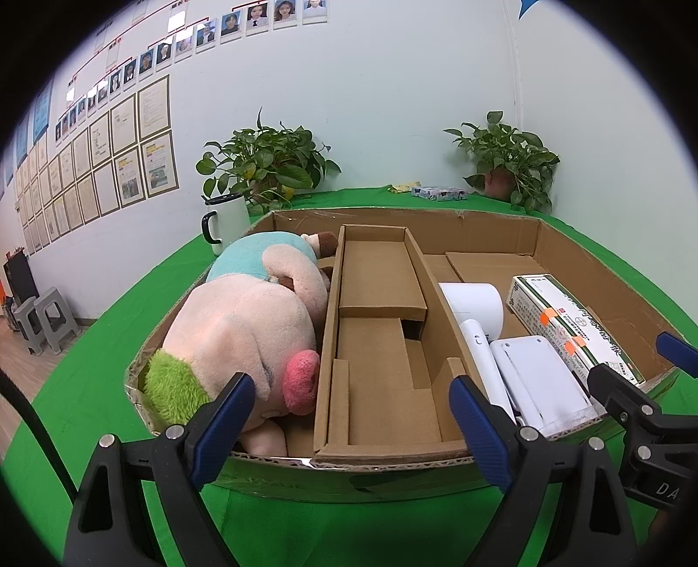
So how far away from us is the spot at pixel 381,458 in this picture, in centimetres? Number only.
8.3
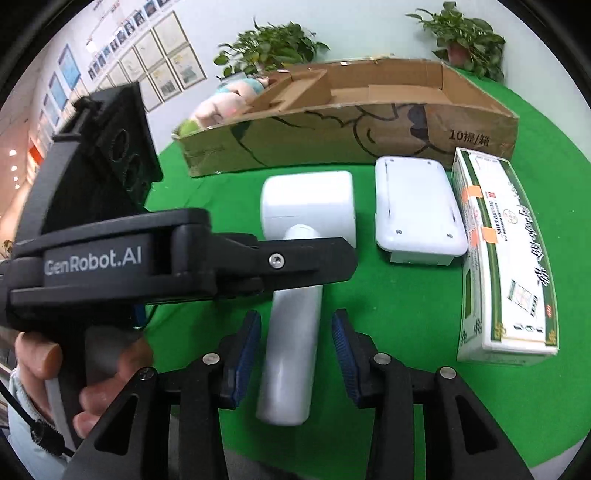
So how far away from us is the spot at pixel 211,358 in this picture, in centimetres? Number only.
7.4
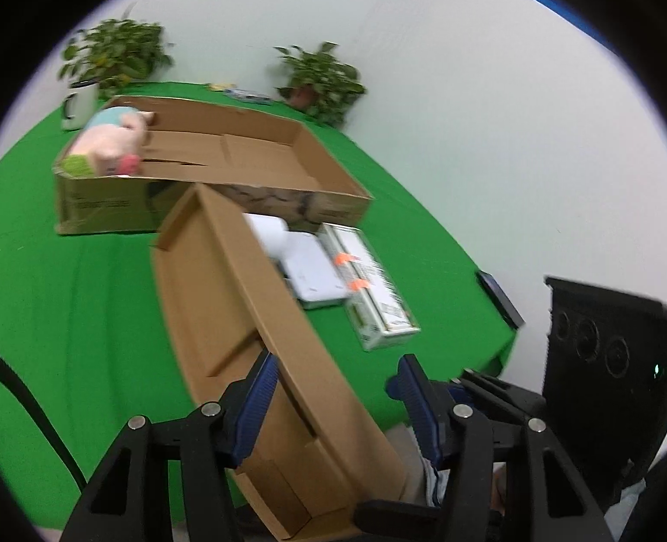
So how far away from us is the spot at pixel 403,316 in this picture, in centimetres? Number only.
29.1
